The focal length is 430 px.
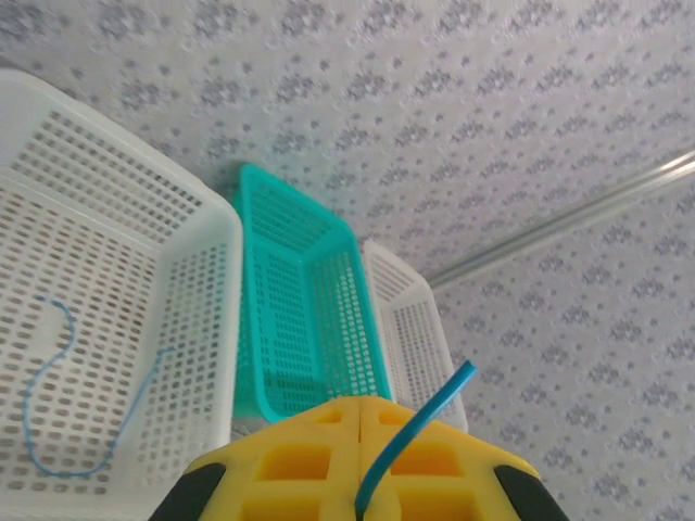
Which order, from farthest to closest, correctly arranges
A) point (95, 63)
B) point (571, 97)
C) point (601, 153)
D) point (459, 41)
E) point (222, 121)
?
point (601, 153) > point (571, 97) > point (222, 121) > point (459, 41) > point (95, 63)

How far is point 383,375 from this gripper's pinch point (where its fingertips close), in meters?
0.554

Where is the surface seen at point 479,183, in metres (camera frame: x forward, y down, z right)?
(0.741, -0.134, 0.220)

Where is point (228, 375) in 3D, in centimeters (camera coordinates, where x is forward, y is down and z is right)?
(39.8, 10.7, -11.6)

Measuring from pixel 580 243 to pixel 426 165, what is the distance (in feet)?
1.338

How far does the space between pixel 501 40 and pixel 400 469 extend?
55.1 centimetres

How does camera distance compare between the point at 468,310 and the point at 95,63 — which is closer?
the point at 95,63

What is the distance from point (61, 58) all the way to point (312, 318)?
0.475 metres

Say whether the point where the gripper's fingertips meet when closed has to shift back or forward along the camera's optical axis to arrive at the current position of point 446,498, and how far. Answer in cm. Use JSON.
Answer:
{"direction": "back", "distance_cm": 3.5}

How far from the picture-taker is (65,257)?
422 mm

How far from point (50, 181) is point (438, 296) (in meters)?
0.790

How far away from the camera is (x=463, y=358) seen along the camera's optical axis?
926 mm

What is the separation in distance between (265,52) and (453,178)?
1.234ft

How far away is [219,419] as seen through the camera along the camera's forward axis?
1.216ft

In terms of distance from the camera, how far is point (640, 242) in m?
0.794

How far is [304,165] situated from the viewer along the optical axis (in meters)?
0.621

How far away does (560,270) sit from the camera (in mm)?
862

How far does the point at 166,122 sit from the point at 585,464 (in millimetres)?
851

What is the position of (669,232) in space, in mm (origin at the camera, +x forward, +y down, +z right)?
(771, -52, 579)

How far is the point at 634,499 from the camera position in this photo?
0.685 meters

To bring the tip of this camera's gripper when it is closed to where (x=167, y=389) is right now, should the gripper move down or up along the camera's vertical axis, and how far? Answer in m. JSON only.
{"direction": "down", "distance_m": 0.090}

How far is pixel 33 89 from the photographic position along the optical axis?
1.184ft

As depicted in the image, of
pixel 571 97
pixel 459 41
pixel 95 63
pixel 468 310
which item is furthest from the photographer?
pixel 468 310

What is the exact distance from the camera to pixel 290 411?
1.926 feet

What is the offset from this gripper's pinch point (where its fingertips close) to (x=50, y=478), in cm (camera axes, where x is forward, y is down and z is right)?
(24.3, 13.8, -24.2)

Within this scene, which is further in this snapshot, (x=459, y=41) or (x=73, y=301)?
(x=459, y=41)

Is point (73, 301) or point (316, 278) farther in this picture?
point (316, 278)
